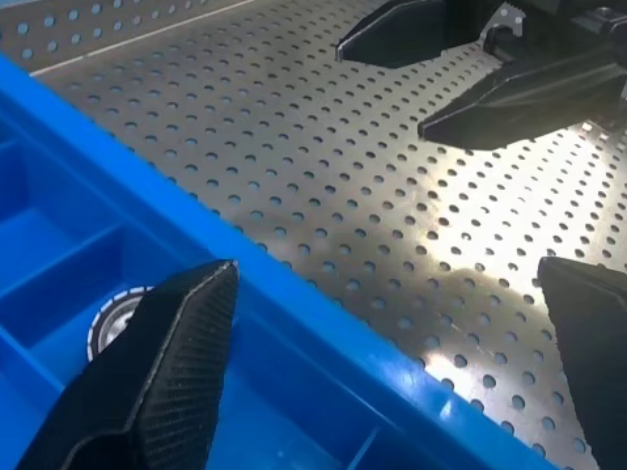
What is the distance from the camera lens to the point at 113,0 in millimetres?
308

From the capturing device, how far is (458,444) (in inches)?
5.41

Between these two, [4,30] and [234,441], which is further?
[4,30]

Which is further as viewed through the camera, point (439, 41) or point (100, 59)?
point (100, 59)

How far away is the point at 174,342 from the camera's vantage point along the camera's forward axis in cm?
7.1

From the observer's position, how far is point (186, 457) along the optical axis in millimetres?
73

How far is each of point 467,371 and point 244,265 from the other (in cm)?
12.3

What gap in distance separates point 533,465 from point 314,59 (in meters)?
0.30

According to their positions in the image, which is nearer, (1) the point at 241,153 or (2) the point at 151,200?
(2) the point at 151,200

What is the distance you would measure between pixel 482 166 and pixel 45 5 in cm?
27.0

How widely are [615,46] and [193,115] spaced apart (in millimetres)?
210

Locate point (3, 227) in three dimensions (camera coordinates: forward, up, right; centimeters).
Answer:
(20.3, 0.3, -12.0)

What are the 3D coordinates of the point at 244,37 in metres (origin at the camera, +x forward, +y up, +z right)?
(0.359, 0.138, -0.048)

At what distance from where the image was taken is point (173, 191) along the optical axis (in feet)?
0.56

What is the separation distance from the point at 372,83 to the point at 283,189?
13.6 centimetres

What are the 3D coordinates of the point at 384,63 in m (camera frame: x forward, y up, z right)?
(0.217, 0.073, 0.030)

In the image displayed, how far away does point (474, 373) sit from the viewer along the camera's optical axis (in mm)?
225

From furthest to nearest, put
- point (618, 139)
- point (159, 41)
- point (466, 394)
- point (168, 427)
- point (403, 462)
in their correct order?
1. point (618, 139)
2. point (159, 41)
3. point (466, 394)
4. point (403, 462)
5. point (168, 427)

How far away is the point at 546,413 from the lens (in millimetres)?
220

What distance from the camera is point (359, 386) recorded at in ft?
0.49

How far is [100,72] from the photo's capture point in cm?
29.9

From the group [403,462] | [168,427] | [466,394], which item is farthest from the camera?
[466,394]

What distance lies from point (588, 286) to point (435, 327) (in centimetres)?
15.8
